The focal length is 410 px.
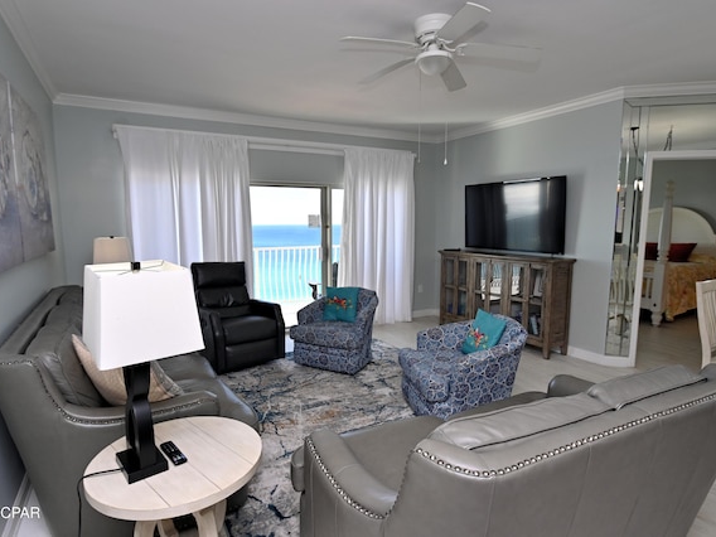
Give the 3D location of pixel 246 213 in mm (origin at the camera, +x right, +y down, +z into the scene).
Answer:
(-1328, -652, 4827)

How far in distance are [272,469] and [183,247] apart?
9.74 feet

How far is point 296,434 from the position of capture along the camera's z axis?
9.11 feet

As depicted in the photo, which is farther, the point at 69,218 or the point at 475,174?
the point at 475,174

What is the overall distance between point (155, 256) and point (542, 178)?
4.33 metres

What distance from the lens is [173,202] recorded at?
4446 millimetres

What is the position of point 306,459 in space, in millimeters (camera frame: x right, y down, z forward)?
(-198, 739, 1573)

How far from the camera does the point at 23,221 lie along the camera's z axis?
2296 millimetres

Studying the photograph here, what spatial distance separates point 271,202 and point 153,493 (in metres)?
4.30

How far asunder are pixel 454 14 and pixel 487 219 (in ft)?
11.0

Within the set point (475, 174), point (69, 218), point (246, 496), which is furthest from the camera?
point (475, 174)

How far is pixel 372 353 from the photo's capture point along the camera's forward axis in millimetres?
4463

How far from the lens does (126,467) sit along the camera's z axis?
1.37m

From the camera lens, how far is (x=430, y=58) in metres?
2.38

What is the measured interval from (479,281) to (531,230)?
2.83ft

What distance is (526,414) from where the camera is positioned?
43.4 inches

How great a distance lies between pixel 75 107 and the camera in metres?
4.01

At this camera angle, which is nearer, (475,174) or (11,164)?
(11,164)

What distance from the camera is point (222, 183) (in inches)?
184

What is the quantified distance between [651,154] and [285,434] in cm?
414

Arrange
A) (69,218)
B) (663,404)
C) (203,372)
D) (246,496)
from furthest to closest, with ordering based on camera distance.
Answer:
(69,218), (203,372), (246,496), (663,404)

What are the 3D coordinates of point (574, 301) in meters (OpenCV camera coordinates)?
(2.33, 0.36, 4.41)

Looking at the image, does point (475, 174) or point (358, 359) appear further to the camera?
point (475, 174)
